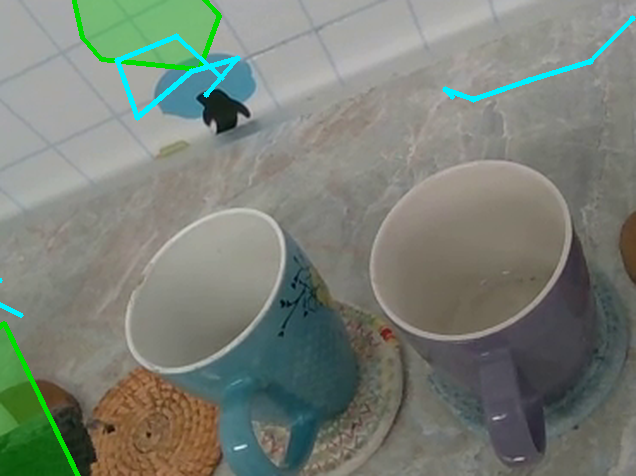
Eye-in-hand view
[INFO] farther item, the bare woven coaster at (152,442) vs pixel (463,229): the bare woven coaster at (152,442)
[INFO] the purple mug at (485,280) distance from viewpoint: 34.3 centimeters
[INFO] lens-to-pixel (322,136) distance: 51.1 centimeters
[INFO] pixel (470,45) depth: 50.2 centimeters
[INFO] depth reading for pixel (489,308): 33.9 centimeters
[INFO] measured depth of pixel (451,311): 34.0 centimeters
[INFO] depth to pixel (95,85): 57.8 centimeters
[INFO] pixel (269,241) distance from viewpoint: 31.9 centimeters
